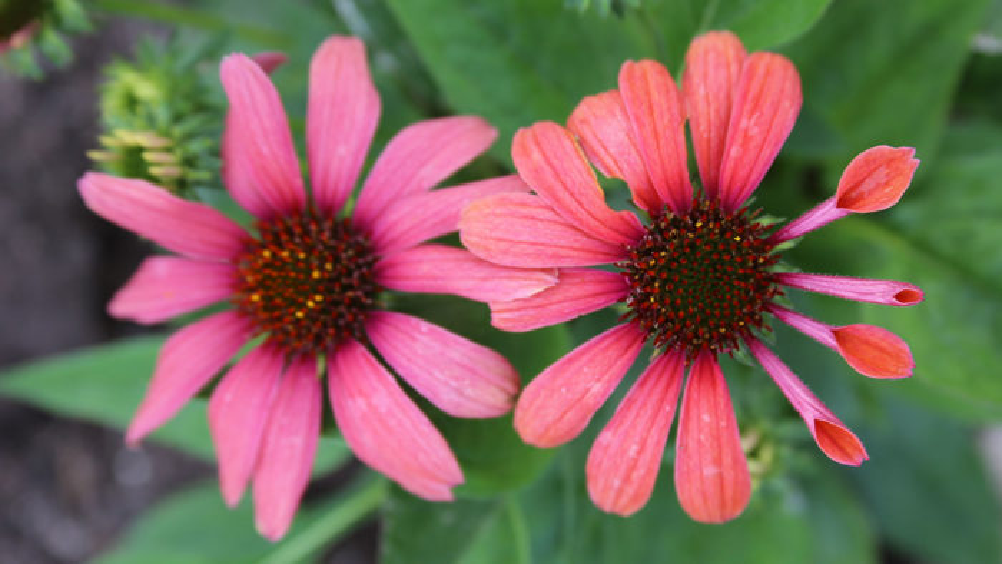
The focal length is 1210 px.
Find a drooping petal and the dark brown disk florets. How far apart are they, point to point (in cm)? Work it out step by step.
Drooping petal: pixel (288, 448), depth ≈ 23.2 cm
Dark brown disk florets: pixel (700, 278), depth ≈ 22.0 cm
Difference across the image ≈ 8.3 cm
Depth difference = 23.2 - 22.0 = 1.2 cm
Distance = sqrt(difference across the image^2 + depth difference^2) = sqrt(8.3^2 + 1.2^2) = 8.4 cm
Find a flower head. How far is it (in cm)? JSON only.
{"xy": [319, 287], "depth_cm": 24.3}
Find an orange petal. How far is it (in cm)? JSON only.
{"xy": [876, 179], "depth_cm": 19.8}
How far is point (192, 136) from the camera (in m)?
0.255
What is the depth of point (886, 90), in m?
0.289
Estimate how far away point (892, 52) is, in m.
0.285
